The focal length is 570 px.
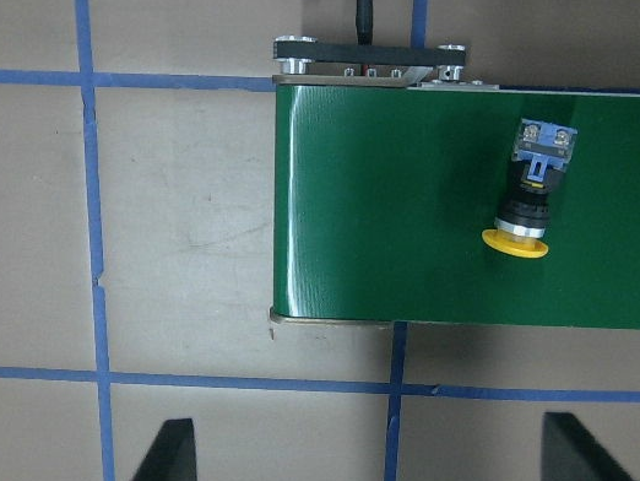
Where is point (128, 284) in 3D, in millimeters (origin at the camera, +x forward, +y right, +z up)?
(452, -152, -34)

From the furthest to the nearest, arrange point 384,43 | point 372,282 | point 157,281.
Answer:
point 157,281 > point 384,43 > point 372,282

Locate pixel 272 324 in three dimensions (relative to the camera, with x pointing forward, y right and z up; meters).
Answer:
(0.457, -0.038, -0.067)

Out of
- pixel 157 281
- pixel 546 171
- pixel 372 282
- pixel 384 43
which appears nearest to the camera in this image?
pixel 546 171

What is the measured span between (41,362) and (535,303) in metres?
0.387

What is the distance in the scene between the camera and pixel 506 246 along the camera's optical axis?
0.338 m

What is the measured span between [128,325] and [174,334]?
38 mm

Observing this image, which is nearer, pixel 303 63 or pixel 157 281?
pixel 303 63

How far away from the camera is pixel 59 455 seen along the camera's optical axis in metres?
0.493

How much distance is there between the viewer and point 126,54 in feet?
1.333

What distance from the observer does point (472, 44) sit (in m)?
0.398

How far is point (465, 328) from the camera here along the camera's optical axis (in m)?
0.453

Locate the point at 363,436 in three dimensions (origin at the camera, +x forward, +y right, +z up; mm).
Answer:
(480, 36, -163)

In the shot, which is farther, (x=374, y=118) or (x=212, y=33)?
(x=212, y=33)

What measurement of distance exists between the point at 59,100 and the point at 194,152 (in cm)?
10.5

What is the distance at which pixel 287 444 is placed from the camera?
484mm

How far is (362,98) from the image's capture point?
1.115ft

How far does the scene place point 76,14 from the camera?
400 millimetres

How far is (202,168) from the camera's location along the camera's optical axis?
16.77 inches

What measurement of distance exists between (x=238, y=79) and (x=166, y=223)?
123 millimetres

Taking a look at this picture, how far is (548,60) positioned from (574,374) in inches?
9.73

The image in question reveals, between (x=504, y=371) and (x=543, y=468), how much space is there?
1.088ft

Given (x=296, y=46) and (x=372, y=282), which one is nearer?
(x=296, y=46)
